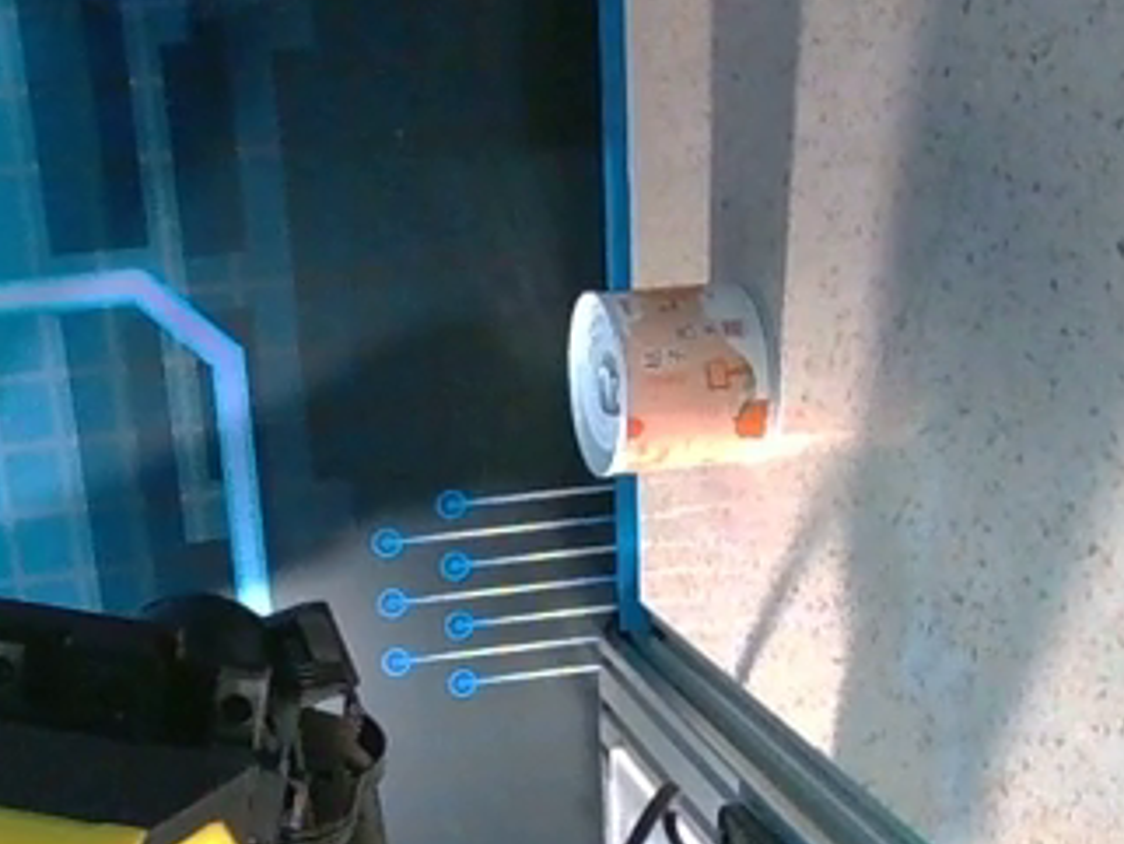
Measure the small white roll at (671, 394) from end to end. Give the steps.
Physical size ≈ 7.0 cm
Endpoints: (662, 290), (678, 468)
Size in pixels = √((678 − 662)² + (468 − 290)²) = 179 px
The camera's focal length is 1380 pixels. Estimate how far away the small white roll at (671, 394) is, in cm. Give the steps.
Depth = focal length × physical size ÷ size in pixels = 1380 × 7.0 ÷ 179 = 54.0 cm
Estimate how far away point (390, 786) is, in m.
0.84
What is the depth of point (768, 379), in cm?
53.2
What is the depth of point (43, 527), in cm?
76.9
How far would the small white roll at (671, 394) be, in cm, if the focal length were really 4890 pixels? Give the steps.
Depth = focal length × physical size ÷ size in pixels = 4890 × 7.0 ÷ 179 = 191.2 cm
